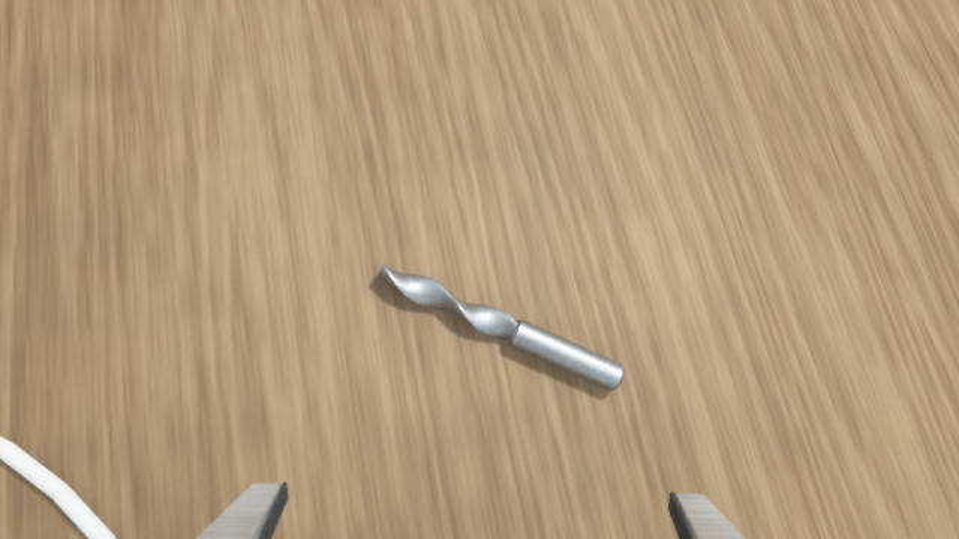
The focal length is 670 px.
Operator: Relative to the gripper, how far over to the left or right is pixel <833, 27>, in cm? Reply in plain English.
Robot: In the left-right direction, pixel <833, 27> is displaced from the claw by 16.9 cm right.
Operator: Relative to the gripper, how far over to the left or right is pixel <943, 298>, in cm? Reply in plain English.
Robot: In the left-right direction, pixel <943, 298> is displaced from the claw by 19.5 cm right.
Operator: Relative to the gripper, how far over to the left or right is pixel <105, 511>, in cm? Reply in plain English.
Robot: In the left-right direction, pixel <105, 511> is displaced from the claw by 11.1 cm left.
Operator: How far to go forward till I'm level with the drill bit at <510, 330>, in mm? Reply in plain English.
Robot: Only counting the approach direction, the drill bit at <510, 330> is forward of the fingertip plane by 91 mm.
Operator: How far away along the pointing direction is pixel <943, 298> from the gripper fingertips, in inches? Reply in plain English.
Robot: Measured along the approach axis, the fingertips are short of pixel <943, 298> by 5.7 in.
